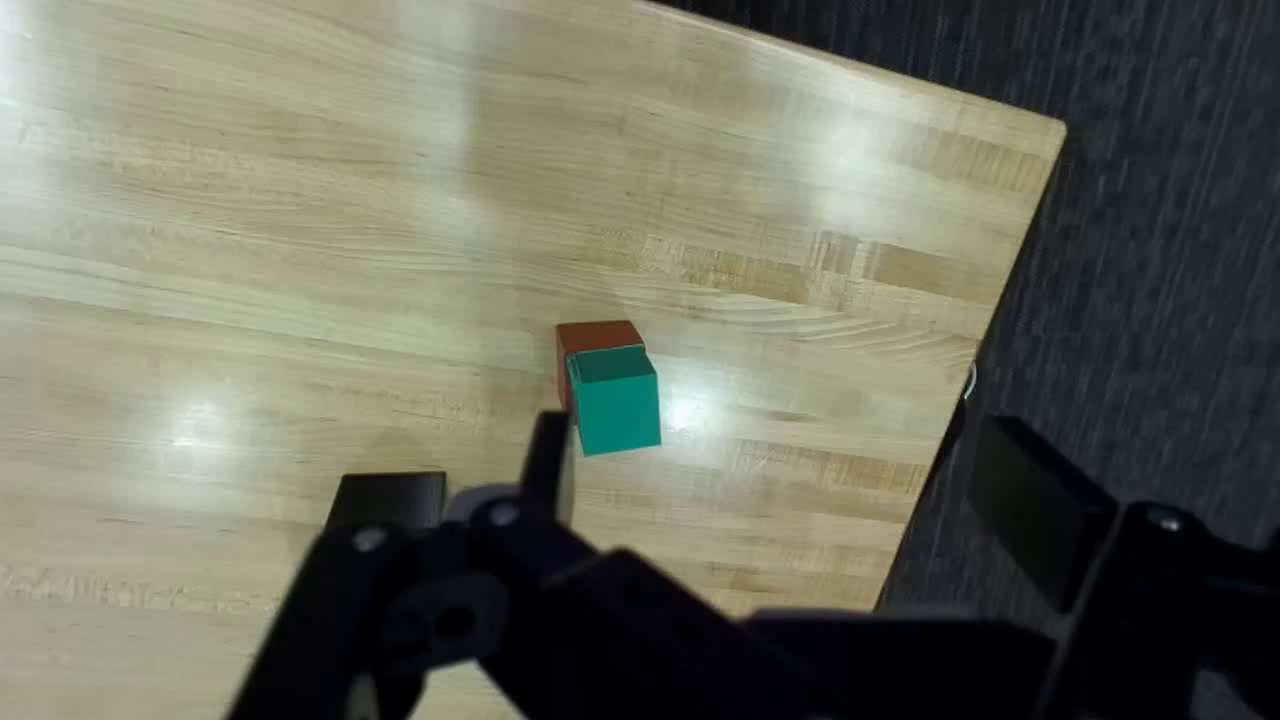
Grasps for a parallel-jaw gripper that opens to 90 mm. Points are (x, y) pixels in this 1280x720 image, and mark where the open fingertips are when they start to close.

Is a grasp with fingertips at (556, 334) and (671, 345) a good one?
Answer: No

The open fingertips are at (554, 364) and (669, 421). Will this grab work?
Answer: Yes

